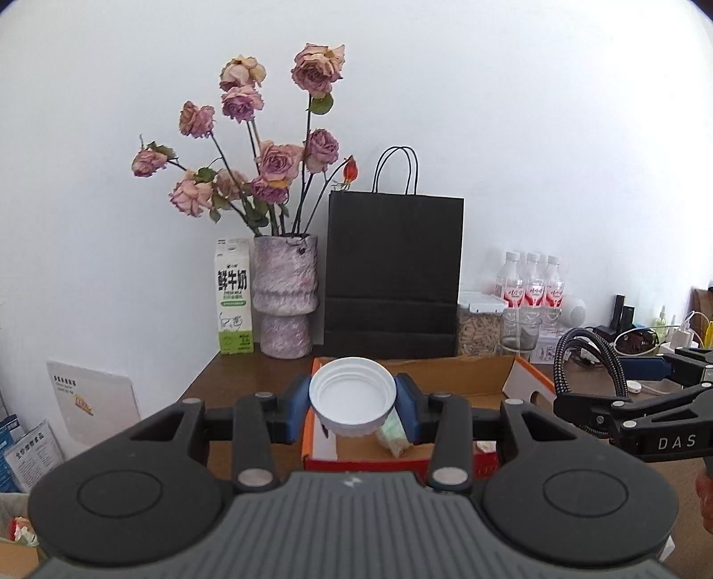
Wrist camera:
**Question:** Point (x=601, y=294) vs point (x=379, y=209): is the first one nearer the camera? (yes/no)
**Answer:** no

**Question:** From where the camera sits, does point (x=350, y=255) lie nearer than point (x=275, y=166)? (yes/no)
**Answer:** no

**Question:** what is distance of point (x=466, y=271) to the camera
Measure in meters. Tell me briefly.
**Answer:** I'd say 0.736 meters.

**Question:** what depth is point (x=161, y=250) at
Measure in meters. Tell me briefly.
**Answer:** Point (x=161, y=250) sits about 0.713 meters away.

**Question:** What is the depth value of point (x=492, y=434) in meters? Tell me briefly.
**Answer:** I'd say 0.097 meters.

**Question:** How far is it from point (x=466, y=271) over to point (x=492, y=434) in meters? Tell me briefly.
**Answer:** Close to 0.682 meters.

